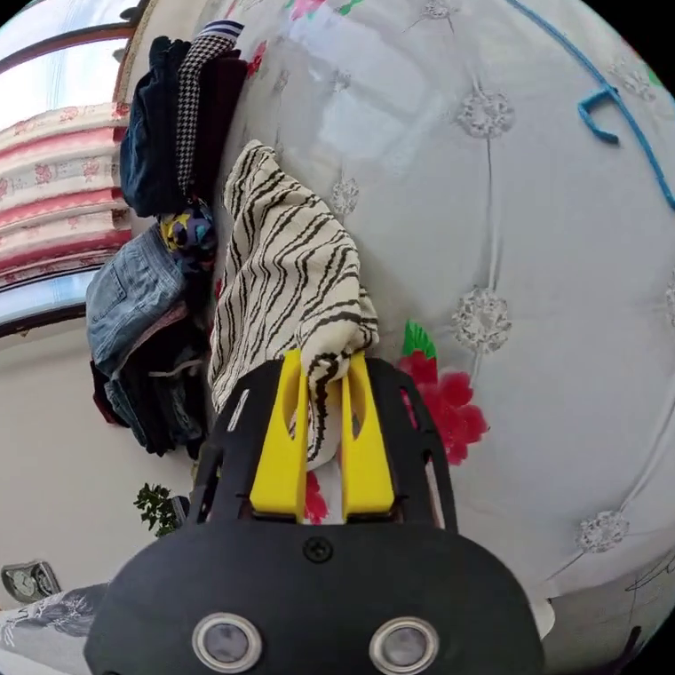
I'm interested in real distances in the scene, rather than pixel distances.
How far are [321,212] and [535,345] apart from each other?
0.160m

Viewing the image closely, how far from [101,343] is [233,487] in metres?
0.607

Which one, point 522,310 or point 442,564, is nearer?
point 442,564

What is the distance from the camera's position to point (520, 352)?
0.328 feet

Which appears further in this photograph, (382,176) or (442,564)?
(382,176)

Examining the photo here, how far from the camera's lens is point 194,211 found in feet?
1.259

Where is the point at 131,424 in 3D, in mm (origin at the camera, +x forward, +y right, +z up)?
(625, -690, -285)

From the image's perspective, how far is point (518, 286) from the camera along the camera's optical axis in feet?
0.320

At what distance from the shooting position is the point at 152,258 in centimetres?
45.7

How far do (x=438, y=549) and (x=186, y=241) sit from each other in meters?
0.491

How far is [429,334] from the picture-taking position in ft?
0.442

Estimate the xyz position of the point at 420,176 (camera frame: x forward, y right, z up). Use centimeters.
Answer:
(12.4, 4.9, 9.2)

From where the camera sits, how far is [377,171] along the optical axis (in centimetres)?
14.4

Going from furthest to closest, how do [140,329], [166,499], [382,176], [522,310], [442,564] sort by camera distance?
[166,499] → [140,329] → [382,176] → [522,310] → [442,564]

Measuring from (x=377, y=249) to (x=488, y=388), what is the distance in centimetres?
10.5

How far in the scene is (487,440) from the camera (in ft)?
0.372

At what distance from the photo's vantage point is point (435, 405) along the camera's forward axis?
0.135 meters

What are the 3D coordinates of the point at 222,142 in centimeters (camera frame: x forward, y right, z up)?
(34.8, -19.8, 36.4)

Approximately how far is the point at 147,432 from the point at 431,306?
936 millimetres

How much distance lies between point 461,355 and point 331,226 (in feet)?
0.388

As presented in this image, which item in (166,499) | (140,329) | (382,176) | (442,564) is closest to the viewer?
(442,564)

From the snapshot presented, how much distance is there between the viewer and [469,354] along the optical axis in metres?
0.119

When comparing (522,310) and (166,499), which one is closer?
(522,310)
